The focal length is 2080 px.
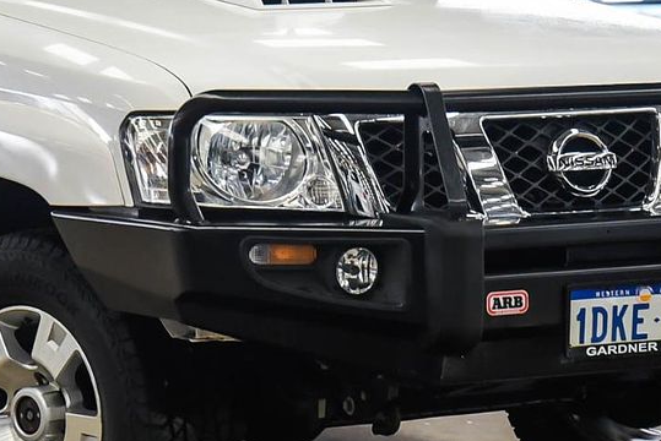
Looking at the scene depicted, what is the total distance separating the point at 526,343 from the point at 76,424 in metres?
0.97

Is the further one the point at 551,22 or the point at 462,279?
the point at 551,22

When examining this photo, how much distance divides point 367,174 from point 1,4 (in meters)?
1.16

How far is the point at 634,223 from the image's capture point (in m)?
4.17

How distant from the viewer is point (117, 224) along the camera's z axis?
13.5 ft

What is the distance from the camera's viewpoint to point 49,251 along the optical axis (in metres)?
4.38

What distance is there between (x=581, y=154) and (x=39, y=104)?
1.13 m

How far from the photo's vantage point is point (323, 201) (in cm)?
406

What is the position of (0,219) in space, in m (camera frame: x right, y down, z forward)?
(-0.78, 0.00, 4.89)

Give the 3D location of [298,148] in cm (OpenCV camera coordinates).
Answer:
(-6, -14, 406)

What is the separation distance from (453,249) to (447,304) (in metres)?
0.11

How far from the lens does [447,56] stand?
4261 millimetres

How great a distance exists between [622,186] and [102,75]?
1090mm

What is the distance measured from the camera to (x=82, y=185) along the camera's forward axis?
4204mm

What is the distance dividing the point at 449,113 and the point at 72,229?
796 mm

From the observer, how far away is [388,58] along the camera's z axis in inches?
166

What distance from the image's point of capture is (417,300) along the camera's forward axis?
3.95 metres

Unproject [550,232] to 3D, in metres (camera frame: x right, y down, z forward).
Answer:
(0.43, 0.02, 4.07)

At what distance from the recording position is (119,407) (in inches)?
166
